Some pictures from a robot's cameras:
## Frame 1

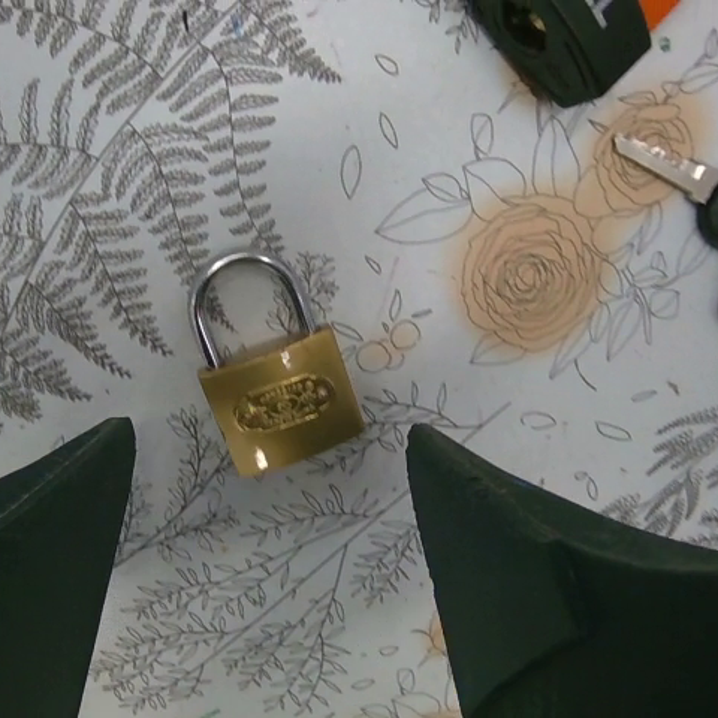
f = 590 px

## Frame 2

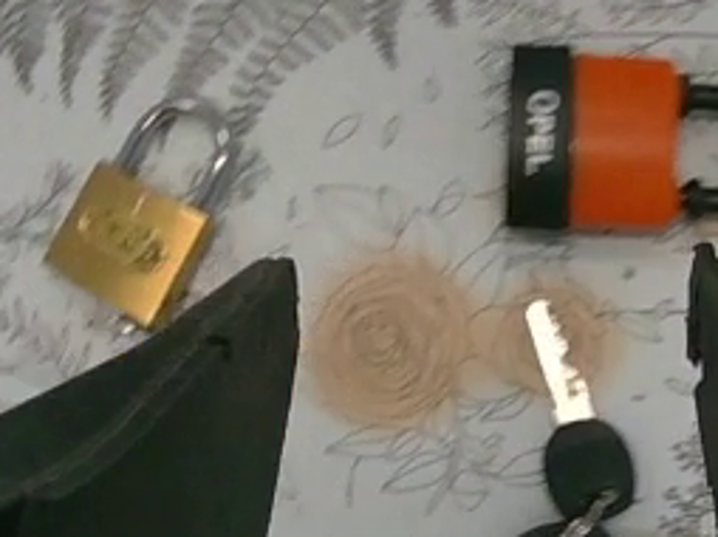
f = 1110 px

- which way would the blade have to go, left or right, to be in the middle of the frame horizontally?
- Left.
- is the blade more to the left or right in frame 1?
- Right.
